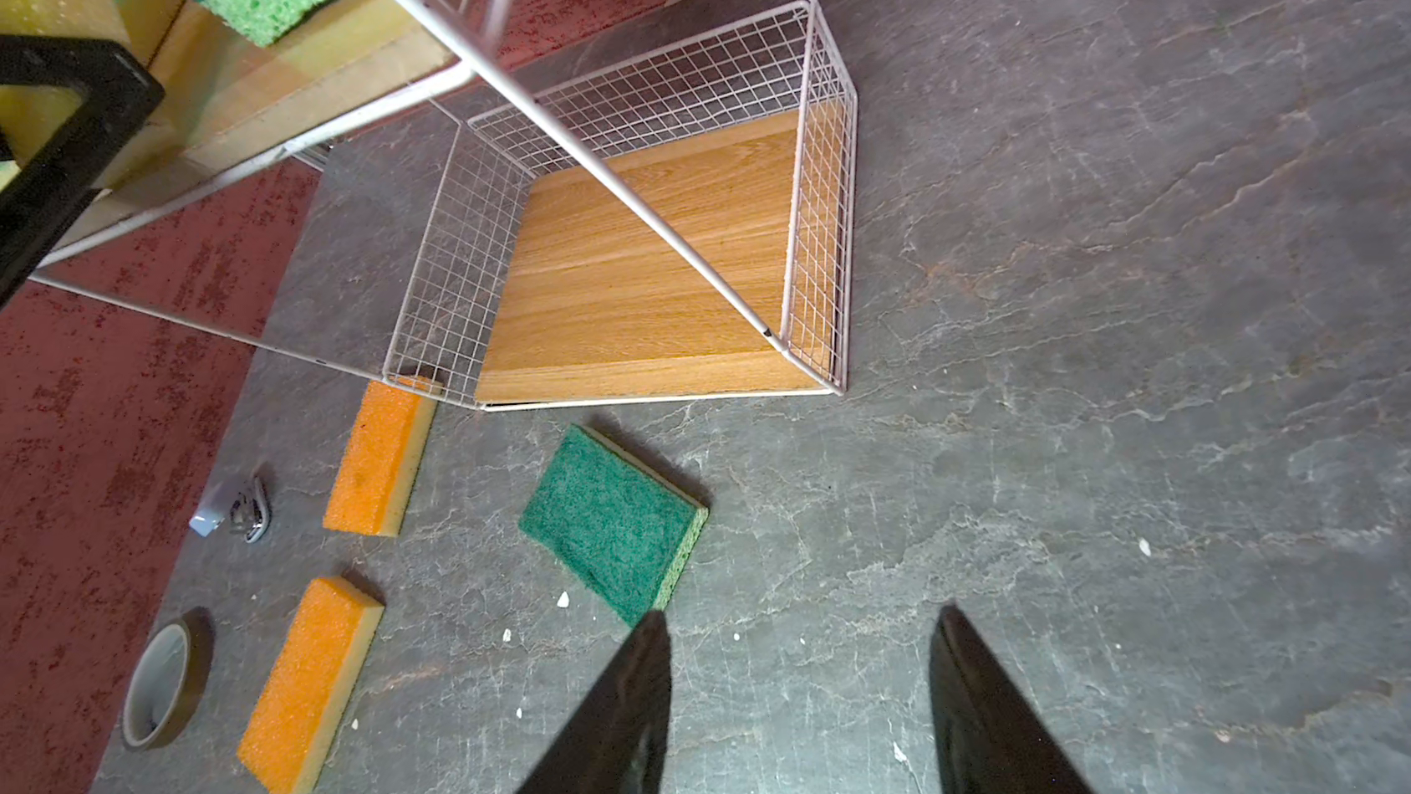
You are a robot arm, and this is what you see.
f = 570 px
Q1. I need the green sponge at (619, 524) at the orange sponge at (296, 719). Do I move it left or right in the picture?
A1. Left.

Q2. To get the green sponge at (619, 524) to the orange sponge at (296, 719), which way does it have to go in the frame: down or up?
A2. Down.

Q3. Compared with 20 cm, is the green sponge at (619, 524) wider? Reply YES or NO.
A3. NO.

